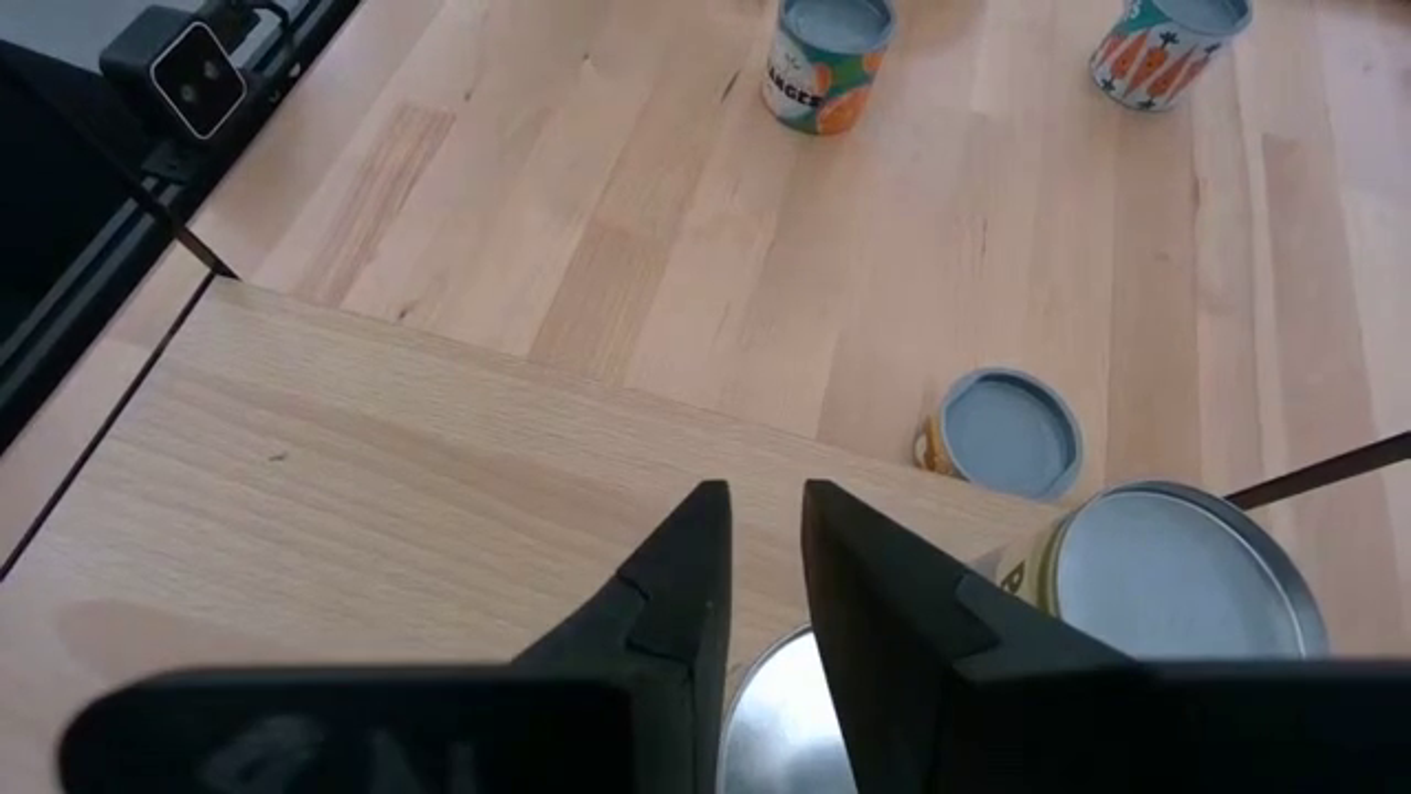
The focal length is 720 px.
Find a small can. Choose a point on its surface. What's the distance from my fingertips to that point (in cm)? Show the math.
Where the fingertips would meet: at (771, 515), depth ~ 10.9 cm
Small can: at (834, 31), depth ~ 37.5 cm
Forward = object depth - fingertip depth = 37.5 - 10.9 = 26.6 cm
Right of the fingertips ~ 5.9 cm
Down from the fingertips ~ -20.9 cm
Total distance = sqrt(forward**2 + right**2 + down**2) = sqrt(26.6**2 + 5.9**2 + (-20.9)**2) = 34.3 cm
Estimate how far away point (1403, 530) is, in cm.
34.3
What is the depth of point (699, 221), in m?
0.383
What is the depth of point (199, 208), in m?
0.361
